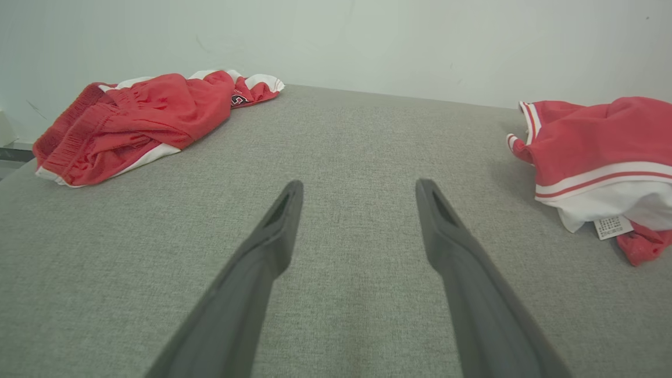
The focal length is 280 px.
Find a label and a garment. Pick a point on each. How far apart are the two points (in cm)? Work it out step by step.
Label: pixel (615, 225), depth ~ 24.1 cm
Garment: pixel (620, 157), depth ~ 22.7 cm
Gap in the image plane ~ 5.9 cm
Depth gap = 24.1 - 22.7 = 1.4 cm
Straight-line distance = sqrt(gap in the image plane**2 + depth gap**2) = sqrt(5.9**2 + 1.4**2) = 6.1 cm
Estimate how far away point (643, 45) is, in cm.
61.2
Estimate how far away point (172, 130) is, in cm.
26.5
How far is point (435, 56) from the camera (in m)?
0.629
